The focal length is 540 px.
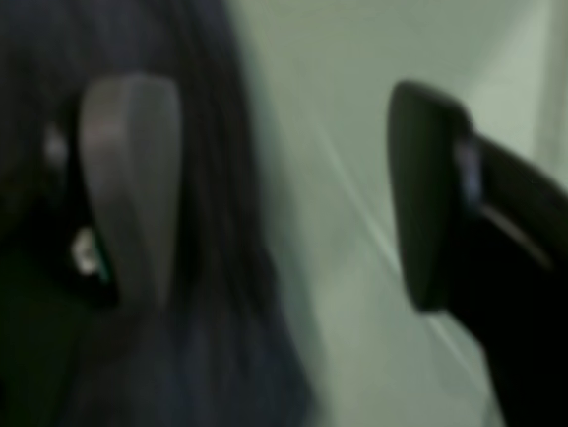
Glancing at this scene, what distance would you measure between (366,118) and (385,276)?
0.171 feet

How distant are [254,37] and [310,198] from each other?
0.190 ft

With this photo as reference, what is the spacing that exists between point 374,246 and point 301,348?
4.1 cm

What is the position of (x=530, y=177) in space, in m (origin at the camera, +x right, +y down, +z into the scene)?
(0.036, -0.005, 0.079)

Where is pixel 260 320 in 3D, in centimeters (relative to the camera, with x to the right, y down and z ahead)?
(-0.8, 3.5, 18.3)

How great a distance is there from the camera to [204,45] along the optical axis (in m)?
0.181

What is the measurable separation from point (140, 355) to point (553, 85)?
16.3 centimetres

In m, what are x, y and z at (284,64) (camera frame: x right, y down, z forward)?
(0.000, -0.051, 0.179)

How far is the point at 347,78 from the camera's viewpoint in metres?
0.178

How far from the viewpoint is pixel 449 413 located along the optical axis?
18.0 cm

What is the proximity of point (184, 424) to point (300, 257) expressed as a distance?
0.067 meters

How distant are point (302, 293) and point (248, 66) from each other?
78 millimetres

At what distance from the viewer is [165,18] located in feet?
0.595

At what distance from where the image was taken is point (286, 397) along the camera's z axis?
184 millimetres

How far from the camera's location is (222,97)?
181 millimetres

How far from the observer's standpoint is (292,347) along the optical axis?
0.600 feet

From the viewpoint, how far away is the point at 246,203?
182 mm

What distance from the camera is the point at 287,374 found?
18.3cm
